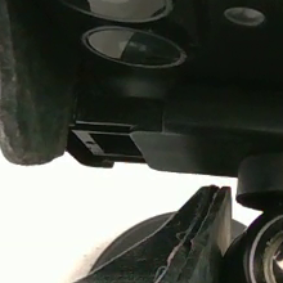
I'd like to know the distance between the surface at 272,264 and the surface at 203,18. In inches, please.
Measured in 3D, the distance from the surface at 272,264 to the surface at 203,18 is 2.2 in.

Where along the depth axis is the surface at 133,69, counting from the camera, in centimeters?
The range from the camera to the surface at 133,69 is 10.0 cm.

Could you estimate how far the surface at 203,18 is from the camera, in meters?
The surface at 203,18 appears at a camera distance of 0.080 m.

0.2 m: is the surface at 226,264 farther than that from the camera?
No.

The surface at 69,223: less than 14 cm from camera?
No.

